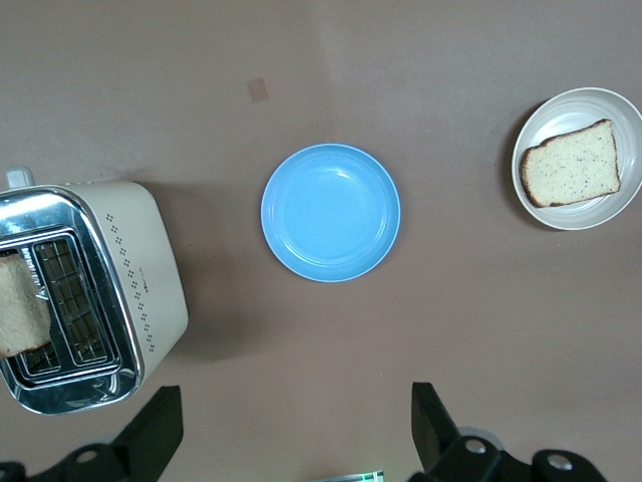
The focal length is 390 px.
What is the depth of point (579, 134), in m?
0.547
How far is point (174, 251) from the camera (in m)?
0.582
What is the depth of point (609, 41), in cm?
54.2
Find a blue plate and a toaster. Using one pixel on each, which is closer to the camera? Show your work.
Blue plate: at (331, 212), depth ≈ 57.1 cm
Toaster: at (130, 282), depth ≈ 43.3 cm
Compare the depths: 43.3 < 57.1
Answer: toaster
